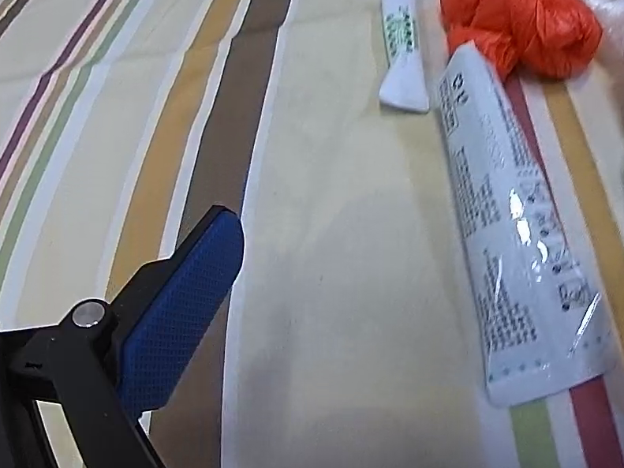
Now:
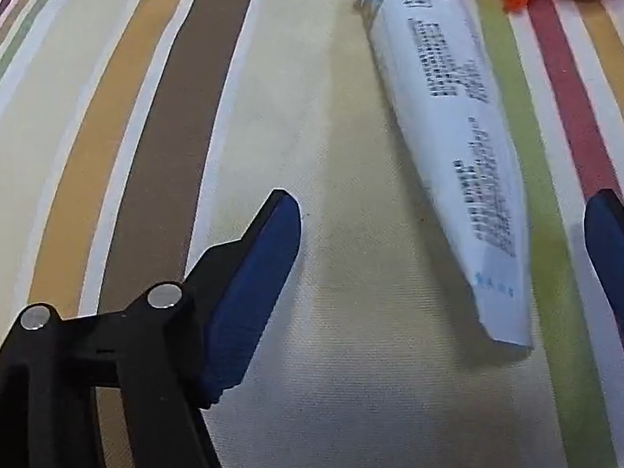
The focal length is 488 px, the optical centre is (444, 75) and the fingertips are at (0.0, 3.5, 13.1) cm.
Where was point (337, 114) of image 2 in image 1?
[341, 197]
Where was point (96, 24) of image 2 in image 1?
[130, 117]
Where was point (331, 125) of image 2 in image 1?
[337, 206]
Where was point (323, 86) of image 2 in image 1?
[329, 173]
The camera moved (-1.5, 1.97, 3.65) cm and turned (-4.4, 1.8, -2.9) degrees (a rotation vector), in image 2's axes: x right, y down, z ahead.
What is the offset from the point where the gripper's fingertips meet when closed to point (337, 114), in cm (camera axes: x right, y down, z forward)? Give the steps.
Match in image 1: (341, 197)
Lens distortion: too large to triangulate
Depth ≈ 15.6 cm
Right of the camera = (x - centre x) * depth / focal length = (337 - 444) * 15.6 / 488 = -3.4 cm
Down from the camera = (y - centre y) * depth / focal length = (114 - 75) * 15.6 / 488 = 1.2 cm
Offset = (right, down, depth) - fingertips = (-3.4, 1.2, 15.6) - (0.0, 3.5, 13.1) = (-3.4, -2.3, 2.5) cm
Between the fingers? no
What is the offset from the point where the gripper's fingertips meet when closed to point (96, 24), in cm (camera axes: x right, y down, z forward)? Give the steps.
Match in image 1: (130, 117)
Lens distortion: too large to triangulate
Depth ≈ 18.9 cm
Right of the camera ≈ -16.7 cm
Down from the camera ≈ -2.4 cm
Offset = (right, down, depth) - fingertips = (-16.7, -2.4, 18.9) - (0.0, 3.5, 13.1) = (-16.7, -5.9, 5.8) cm
Between the fingers? no
